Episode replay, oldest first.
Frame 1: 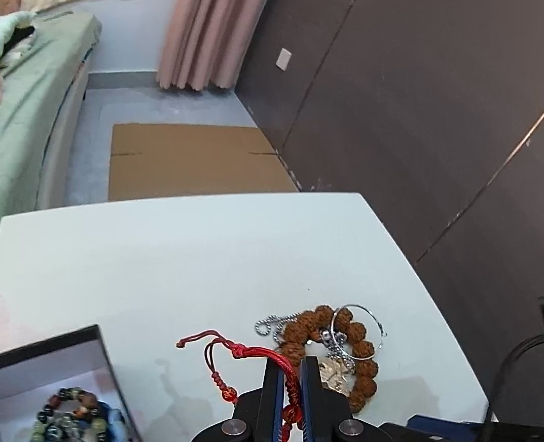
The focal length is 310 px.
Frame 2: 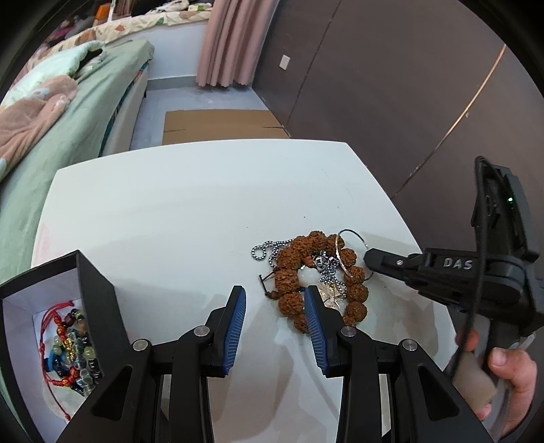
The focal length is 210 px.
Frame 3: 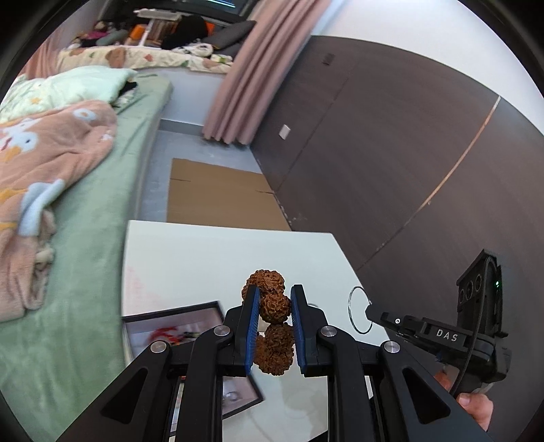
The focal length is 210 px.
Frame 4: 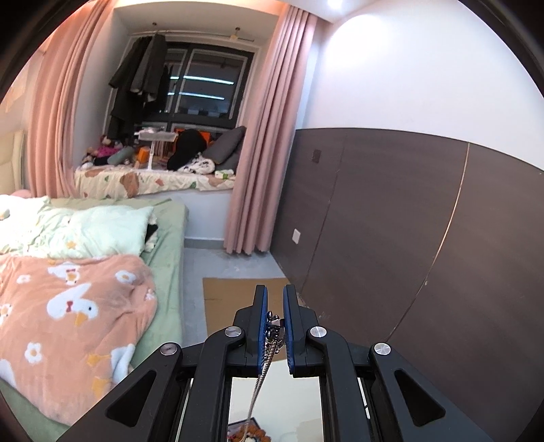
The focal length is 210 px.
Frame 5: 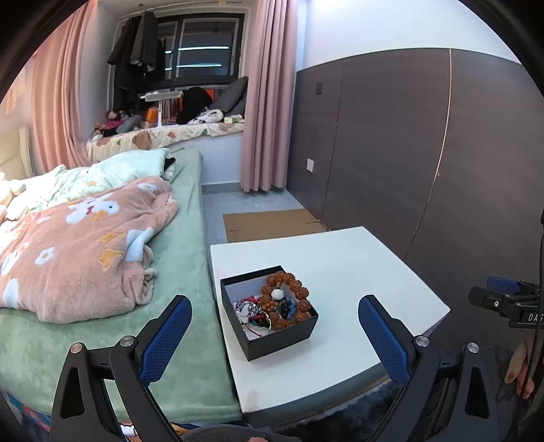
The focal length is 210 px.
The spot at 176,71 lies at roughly 175.1 centimetres from the camera.
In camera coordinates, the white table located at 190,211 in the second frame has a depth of 17.3 centimetres.
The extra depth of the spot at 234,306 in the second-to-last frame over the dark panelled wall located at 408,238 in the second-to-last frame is 53.6 centimetres.
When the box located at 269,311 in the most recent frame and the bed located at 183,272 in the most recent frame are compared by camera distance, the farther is the bed.
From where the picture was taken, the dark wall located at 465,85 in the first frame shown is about 57.9 centimetres away.
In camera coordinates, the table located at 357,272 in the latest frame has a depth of 42.5 centimetres.
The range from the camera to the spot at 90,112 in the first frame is 119.6 centimetres.
